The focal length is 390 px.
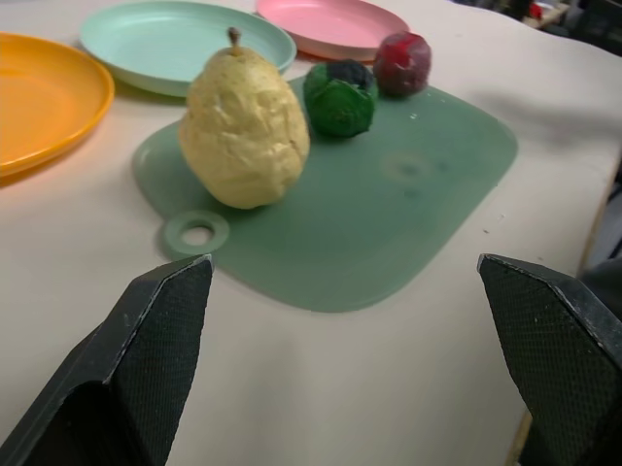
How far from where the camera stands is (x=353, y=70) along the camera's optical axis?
0.893 ft

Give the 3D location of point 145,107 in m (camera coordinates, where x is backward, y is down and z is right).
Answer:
(-0.301, -0.101, -0.130)

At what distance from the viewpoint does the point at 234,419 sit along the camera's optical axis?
0.488ft

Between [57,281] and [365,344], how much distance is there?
14.9cm

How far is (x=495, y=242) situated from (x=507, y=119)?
0.19 meters

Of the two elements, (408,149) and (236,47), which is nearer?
(236,47)

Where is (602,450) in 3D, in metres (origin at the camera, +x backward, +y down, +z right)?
(-0.062, 0.035, 0.047)

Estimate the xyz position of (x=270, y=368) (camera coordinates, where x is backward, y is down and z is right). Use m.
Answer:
(-0.166, 0.058, -0.017)

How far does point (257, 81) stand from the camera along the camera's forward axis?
0.18 meters

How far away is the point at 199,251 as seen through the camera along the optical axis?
0.667 ft

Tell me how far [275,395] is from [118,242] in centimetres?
11.6

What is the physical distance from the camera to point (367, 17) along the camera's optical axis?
1.735ft

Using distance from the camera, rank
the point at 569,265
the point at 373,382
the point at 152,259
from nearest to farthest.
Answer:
the point at 373,382, the point at 152,259, the point at 569,265

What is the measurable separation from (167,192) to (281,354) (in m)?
0.12

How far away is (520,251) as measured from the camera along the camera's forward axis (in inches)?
9.64

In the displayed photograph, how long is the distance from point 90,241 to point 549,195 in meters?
0.32

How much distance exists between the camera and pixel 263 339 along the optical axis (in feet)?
0.57

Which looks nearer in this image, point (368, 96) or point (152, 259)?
point (152, 259)

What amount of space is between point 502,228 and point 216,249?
0.19 m

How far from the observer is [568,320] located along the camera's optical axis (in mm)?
67

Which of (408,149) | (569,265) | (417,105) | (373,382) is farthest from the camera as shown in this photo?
(417,105)

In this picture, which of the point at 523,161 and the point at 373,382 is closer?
the point at 373,382

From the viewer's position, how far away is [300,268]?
20.7 centimetres
